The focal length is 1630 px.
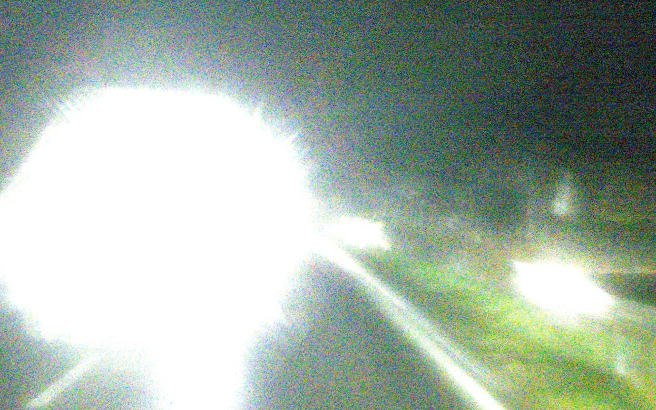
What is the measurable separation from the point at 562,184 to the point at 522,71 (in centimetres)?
2998

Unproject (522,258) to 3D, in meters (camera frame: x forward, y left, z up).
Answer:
(21.86, -2.61, -0.70)

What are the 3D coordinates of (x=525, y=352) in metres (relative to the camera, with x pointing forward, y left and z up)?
(15.62, -1.89, -1.41)

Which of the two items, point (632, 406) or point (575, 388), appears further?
point (575, 388)

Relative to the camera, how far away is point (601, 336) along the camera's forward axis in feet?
56.0

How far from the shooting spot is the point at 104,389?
13.0 m

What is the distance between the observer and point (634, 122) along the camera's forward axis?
26.2m

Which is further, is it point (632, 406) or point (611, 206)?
point (611, 206)

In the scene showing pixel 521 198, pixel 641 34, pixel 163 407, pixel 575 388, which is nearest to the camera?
pixel 163 407

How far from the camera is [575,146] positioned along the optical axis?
20907 millimetres

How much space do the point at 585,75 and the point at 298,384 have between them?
28.7m

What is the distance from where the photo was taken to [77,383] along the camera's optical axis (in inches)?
535

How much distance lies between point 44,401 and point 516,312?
28.2 ft

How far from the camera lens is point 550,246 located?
2004 cm

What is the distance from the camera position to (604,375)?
15814mm

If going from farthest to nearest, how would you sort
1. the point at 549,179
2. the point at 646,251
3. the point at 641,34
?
1. the point at 641,34
2. the point at 549,179
3. the point at 646,251

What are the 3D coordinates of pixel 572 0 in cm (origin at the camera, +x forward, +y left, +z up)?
(3846, -577, 478)

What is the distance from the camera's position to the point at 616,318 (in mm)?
16810

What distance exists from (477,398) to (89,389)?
3221 mm

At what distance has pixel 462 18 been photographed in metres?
65.6

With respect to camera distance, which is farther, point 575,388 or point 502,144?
point 502,144

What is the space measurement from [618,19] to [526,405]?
2425 centimetres

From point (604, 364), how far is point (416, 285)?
11.6 meters
